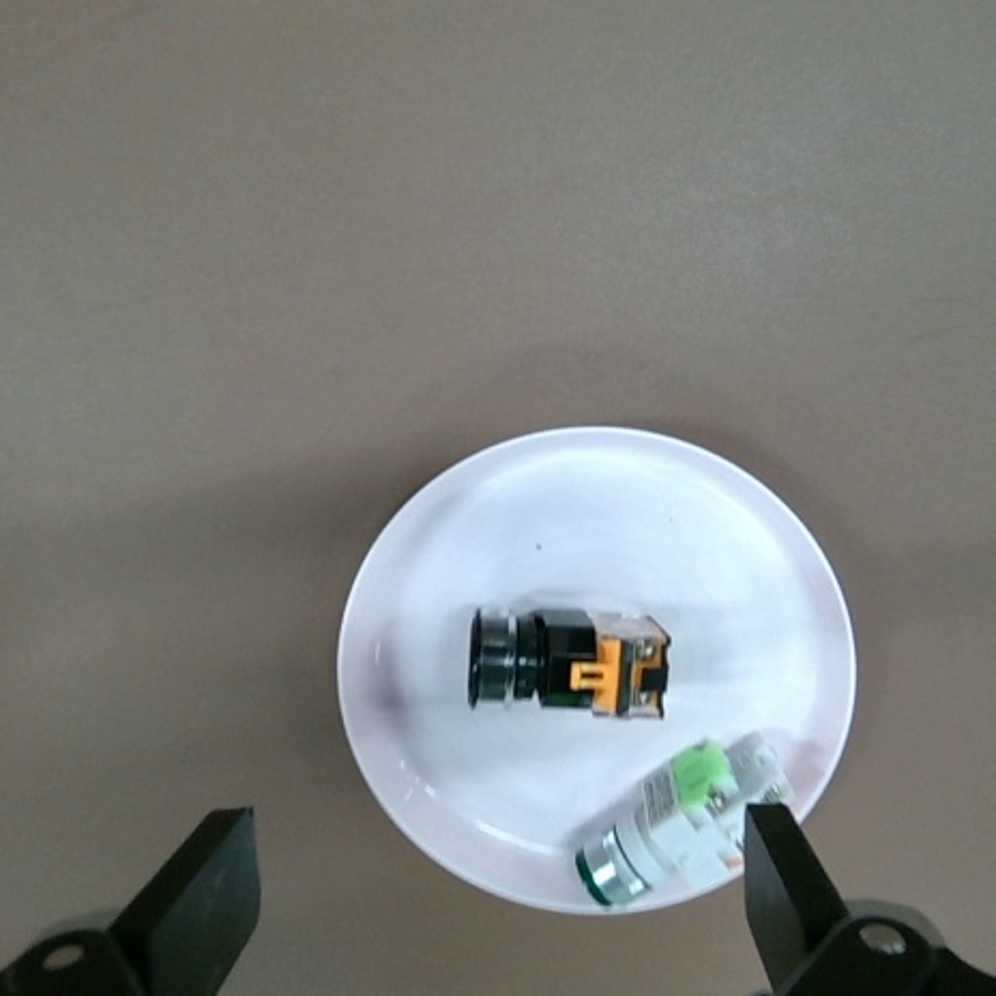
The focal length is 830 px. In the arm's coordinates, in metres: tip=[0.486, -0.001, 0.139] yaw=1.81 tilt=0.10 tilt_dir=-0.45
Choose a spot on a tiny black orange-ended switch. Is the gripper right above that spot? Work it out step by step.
Tiny black orange-ended switch: at (561, 655)
Where the gripper would land: (541, 624)
Offset right in the picture: about 0.008 m
Offset up in the picture: about -0.006 m
Picture right, in the arm's axes = (cos(yaw), sin(yaw)) = (cos(1.81), sin(1.81)) = (-0.237, 0.972)
Picture up, in the arm's axes = (-sin(yaw), cos(yaw)) = (-0.972, -0.237)
Move = offset right * picture right + offset up * picture up = 0.008 * (-0.237, 0.972) + (-0.006) * (-0.972, -0.237) = (0.004, 0.009) m
Goal = tip + move = (0.486, -0.001) + (0.004, 0.009) = (0.490, 0.008) m
Length of the move = sqrt(0.004^2 + 0.009^2) = 0.010 m
Lined up (within 0.02 m)? 0.010 < 0.02, so yes
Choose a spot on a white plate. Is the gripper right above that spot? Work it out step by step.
White plate: at (608, 520)
Where the gripper would land: (541, 624)
Offset right in the picture: about 0.023 m
Offset up in the picture: about 0.031 m
Picture right, in the arm's axes = (cos(yaw), sin(yaw)) = (cos(1.81), sin(1.81)) = (-0.237, 0.972)
Picture up, in the arm's axes = (-sin(yaw), cos(yaw)) = (-0.972, -0.237)
Move = offset right * picture right + offset up * picture up = 0.023 * (-0.237, 0.972) + 0.031 * (-0.972, -0.237) = (-0.036, 0.015) m
Goal = tip + move = (0.486, -0.001) + (-0.036, 0.015) = (0.450, 0.014) m
Length of the move = sqrt((-0.036)^2 + 0.015^2) = 0.039 m
Lined up (within 0.02 m)? 0.039 >= 0.02, so no
